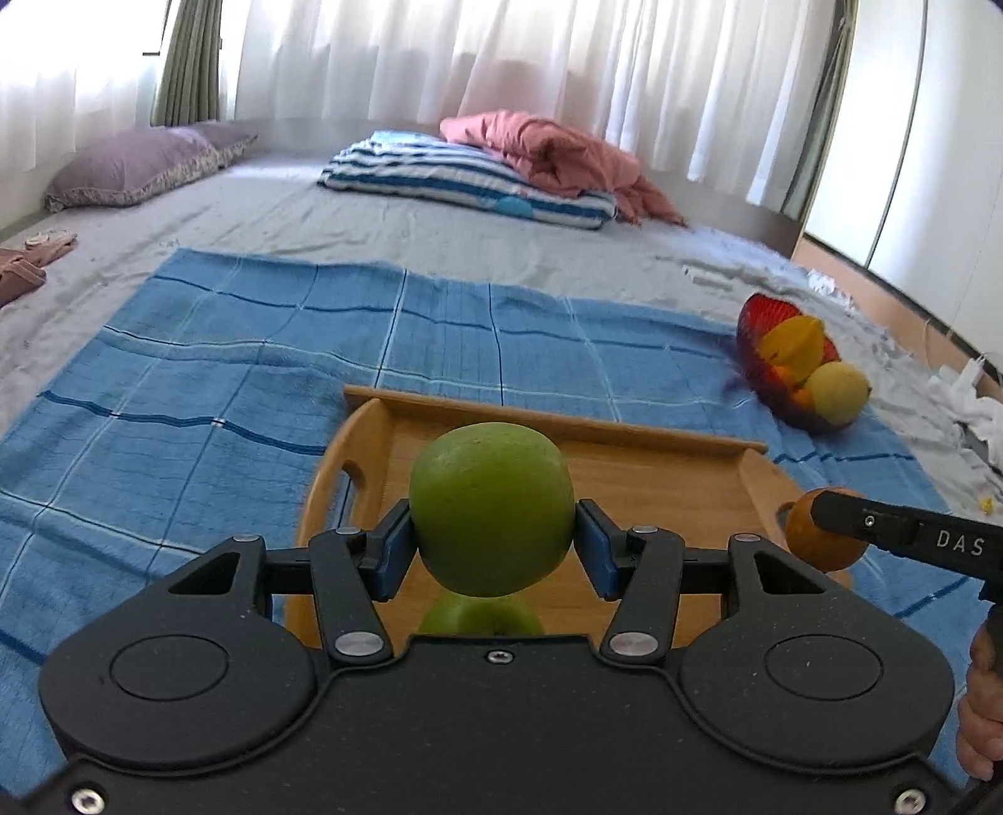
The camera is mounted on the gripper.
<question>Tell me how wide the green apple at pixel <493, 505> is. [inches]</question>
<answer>1.8 in</answer>
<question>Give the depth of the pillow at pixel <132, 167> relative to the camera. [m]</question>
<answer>0.730 m</answer>
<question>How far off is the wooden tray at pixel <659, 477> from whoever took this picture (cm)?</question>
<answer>34.5 cm</answer>
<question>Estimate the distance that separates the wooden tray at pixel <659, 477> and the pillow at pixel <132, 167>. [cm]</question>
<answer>120.0 cm</answer>
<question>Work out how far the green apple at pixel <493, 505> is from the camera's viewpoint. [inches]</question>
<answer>4.8 in</answer>
